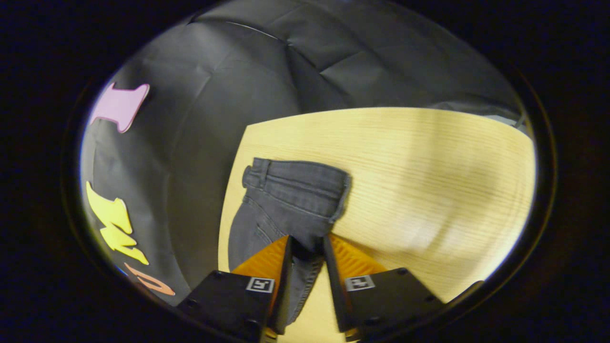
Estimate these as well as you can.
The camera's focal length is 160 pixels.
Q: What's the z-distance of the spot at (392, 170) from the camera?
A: 11.5 centimetres
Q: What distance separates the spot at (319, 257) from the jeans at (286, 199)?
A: 8.2 centimetres
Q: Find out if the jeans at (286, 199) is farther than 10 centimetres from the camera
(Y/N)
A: Y
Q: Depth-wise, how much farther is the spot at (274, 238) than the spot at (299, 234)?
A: 2.2 centimetres
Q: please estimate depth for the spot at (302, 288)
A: 12.7 centimetres
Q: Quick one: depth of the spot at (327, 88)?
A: 60.7 centimetres
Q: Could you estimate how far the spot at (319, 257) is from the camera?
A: 12.7 centimetres
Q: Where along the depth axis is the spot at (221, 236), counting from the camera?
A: 42.4 centimetres
